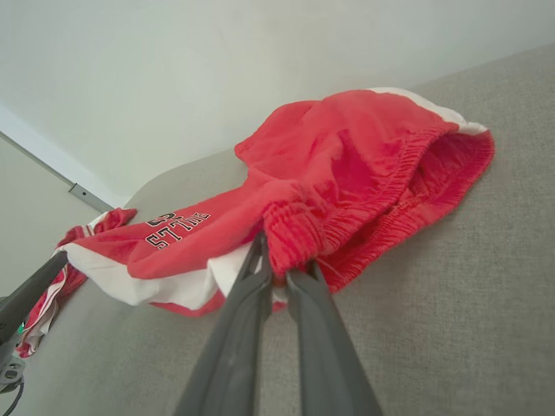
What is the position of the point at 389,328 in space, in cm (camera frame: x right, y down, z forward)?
(4.9, 5.3, 12.2)

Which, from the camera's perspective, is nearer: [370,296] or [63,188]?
[370,296]

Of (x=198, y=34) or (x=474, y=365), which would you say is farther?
(x=198, y=34)

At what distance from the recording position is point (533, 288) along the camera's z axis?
0.325 feet

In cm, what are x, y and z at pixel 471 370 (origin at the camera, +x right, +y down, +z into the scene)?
(7.2, 6.1, 10.0)

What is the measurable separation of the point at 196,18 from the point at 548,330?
0.558 m

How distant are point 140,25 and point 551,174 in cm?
60.3

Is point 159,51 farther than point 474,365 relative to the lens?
Yes

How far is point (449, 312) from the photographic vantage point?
112 mm

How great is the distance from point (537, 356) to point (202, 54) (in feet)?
1.896

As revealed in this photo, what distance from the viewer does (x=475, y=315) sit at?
0.349 feet

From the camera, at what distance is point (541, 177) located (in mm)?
119

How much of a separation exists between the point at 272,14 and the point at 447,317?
47.0cm

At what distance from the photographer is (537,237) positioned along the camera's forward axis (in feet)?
0.348

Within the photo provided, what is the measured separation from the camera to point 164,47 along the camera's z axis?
1.696 feet

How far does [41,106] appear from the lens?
0.724 m

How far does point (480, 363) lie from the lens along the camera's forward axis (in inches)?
3.92

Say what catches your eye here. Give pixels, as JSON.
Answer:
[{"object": "bunched elastic waistband", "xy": [296, 230]}]
